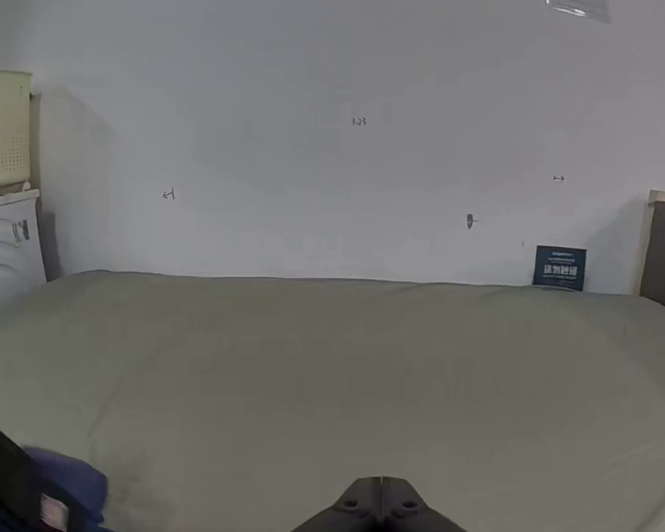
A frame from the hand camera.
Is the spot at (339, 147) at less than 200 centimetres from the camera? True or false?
True

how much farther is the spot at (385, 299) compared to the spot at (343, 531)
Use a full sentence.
The camera's distance to the spot at (385, 299) is greater than its distance to the spot at (343, 531) by 81.1 centimetres.

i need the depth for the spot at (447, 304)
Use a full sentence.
The spot at (447, 304) has a depth from the camera of 83.8 centimetres.

